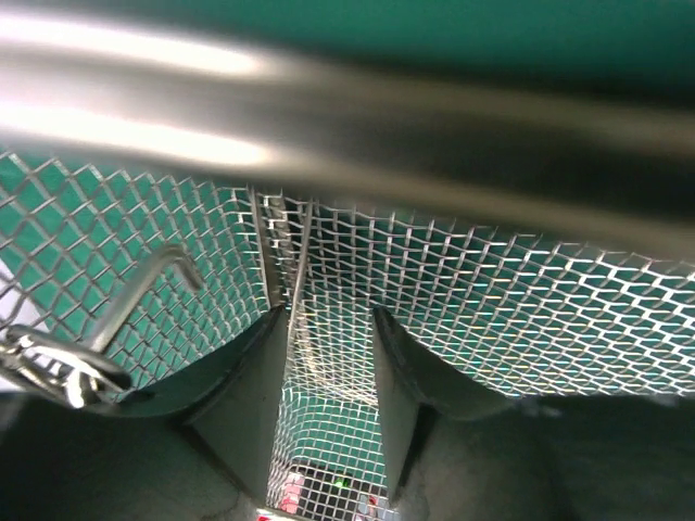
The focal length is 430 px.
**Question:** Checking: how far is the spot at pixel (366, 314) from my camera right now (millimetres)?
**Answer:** It's 170 millimetres away.

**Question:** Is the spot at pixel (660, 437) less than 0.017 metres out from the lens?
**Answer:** no

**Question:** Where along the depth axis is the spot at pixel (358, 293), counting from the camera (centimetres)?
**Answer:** It's 16.0 centimetres away.

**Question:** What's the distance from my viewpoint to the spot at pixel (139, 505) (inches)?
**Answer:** About 2.1 inches.

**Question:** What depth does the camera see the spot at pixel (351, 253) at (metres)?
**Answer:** Around 0.143 metres.

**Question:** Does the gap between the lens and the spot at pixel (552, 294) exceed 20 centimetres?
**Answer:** no

